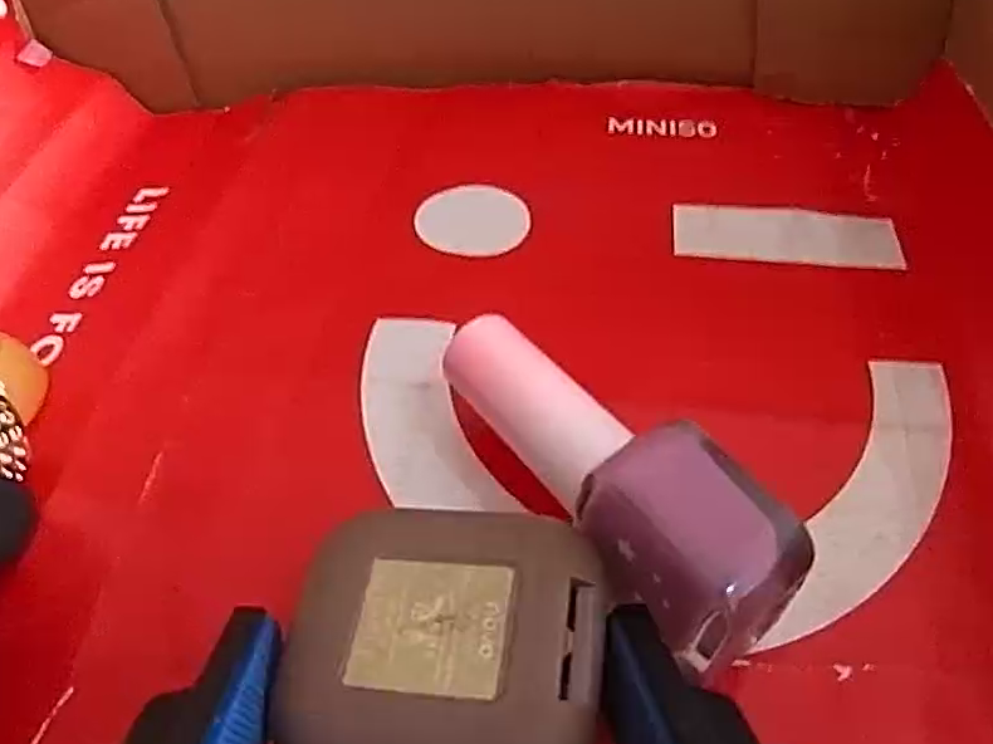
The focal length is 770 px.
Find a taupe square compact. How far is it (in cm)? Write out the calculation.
Location: (441, 657)
Endpoints: (287, 638), (600, 676)
Size in the image = √((600 - 287)² + (676 - 638)²) = 315 px
True size ≈ 4.7 cm
Depth = focal length × true size / size in the image = 770 × 4.7 / 315 = 11.5 cm
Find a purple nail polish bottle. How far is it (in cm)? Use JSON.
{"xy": [635, 493], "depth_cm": 11.2}
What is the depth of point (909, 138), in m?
0.202
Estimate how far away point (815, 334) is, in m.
0.169
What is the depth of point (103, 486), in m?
0.170
